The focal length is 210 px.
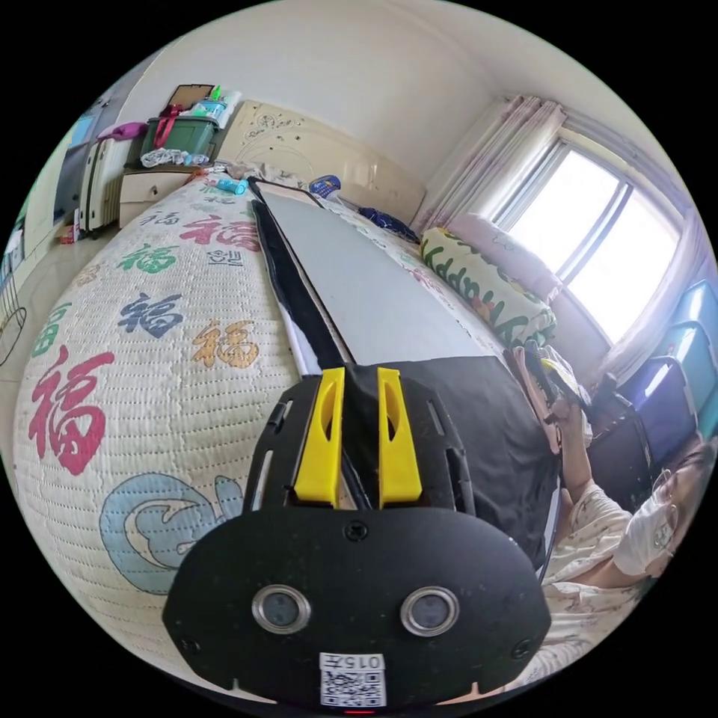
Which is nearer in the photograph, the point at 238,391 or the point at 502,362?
the point at 238,391

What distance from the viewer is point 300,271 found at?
1.391 ft

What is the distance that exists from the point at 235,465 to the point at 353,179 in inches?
111.60

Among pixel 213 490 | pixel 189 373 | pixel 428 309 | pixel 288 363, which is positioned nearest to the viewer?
pixel 213 490

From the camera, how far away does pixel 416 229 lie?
8.190 feet

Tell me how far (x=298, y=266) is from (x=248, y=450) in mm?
410

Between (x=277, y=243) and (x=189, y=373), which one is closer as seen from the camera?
(x=189, y=373)

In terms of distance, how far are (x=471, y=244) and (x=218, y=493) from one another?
202.9 centimetres

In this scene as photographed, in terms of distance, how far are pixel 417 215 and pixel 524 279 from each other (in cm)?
207.2

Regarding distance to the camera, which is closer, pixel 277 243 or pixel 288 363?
pixel 288 363

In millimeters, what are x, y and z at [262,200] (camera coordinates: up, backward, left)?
(826, -781, 489)

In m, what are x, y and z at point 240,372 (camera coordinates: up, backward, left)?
(-0.006, -0.220, 0.140)

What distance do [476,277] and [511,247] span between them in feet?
1.420

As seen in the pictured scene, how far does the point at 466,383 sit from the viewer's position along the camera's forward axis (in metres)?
0.440

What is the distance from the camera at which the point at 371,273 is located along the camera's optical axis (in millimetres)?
632

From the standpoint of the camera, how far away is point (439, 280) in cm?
138.9

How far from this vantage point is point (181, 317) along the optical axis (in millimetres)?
221

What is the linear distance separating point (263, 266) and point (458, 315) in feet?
2.719

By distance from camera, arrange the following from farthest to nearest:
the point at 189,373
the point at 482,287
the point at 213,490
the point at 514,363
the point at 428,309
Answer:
the point at 482,287 > the point at 514,363 > the point at 428,309 > the point at 189,373 > the point at 213,490

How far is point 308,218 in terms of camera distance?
0.811 m

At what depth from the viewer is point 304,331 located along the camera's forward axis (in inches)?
11.91

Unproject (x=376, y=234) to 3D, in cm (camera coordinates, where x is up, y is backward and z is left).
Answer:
(100.7, -141.3, -11.7)

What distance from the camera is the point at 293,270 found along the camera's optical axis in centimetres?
41.3
